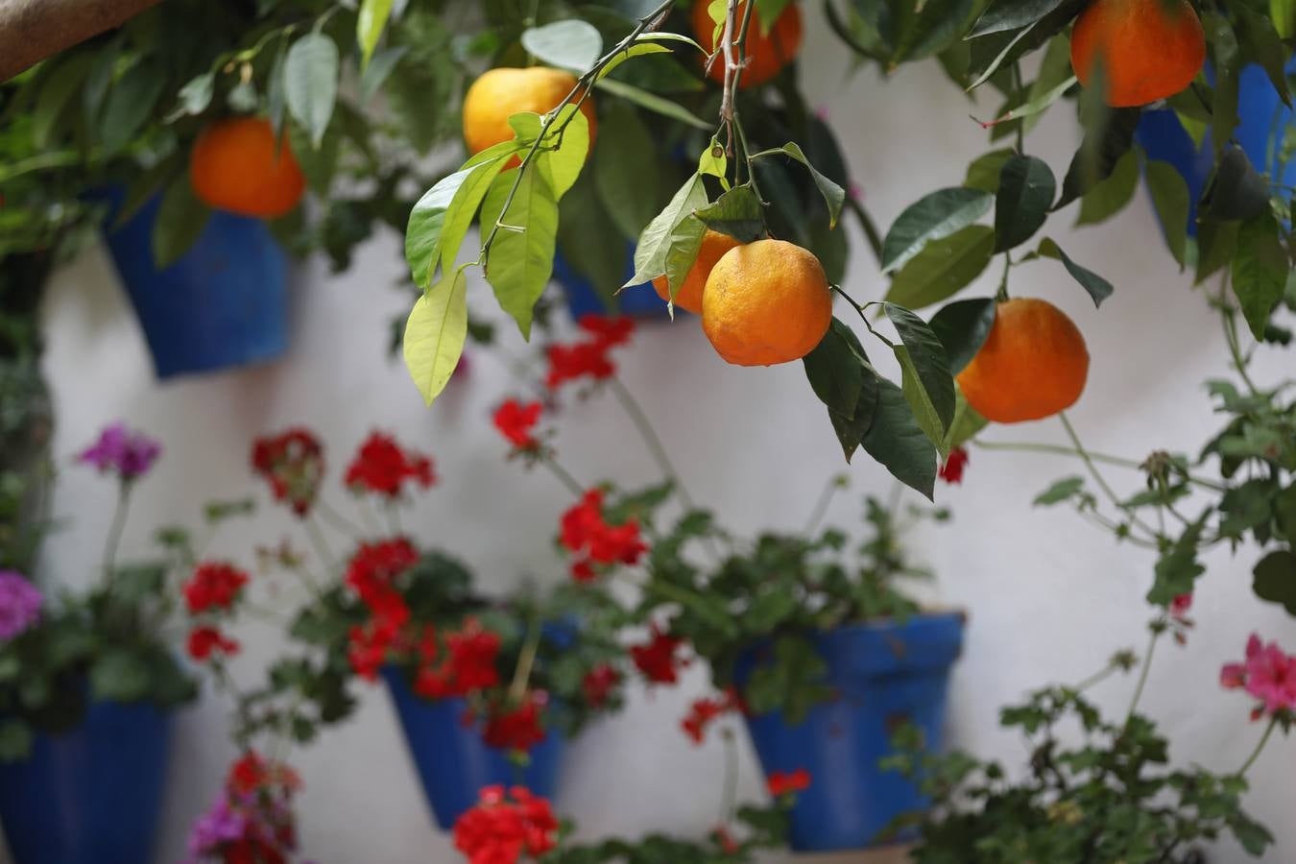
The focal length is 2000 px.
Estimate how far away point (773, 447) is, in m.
1.707
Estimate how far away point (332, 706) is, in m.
1.669
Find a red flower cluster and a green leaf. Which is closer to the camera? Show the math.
Red flower cluster: pixel (378, 601), depth ~ 163.3 cm
Green leaf: pixel (521, 242), depth ~ 96.2 cm
Compare the depths: 96.2 < 163.3
Answer: green leaf
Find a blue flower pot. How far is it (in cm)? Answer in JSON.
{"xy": [859, 727], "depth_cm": 148.0}
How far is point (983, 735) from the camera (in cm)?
156.8
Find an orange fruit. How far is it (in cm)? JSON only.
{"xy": [515, 100], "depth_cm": 113.7}
